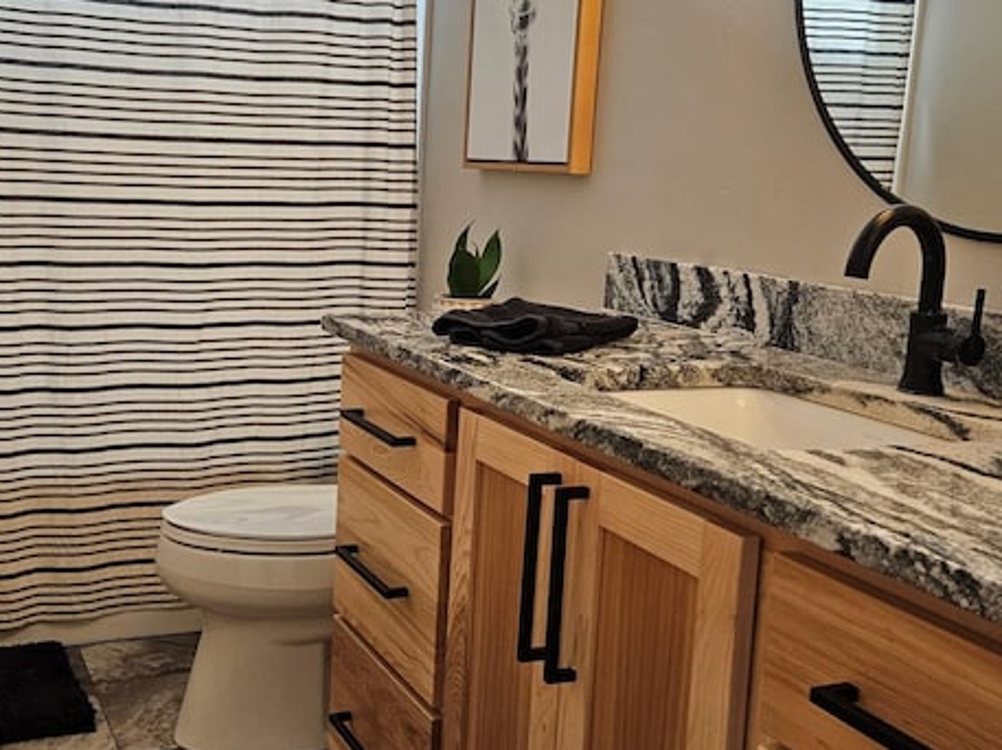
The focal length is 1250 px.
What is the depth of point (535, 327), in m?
1.793
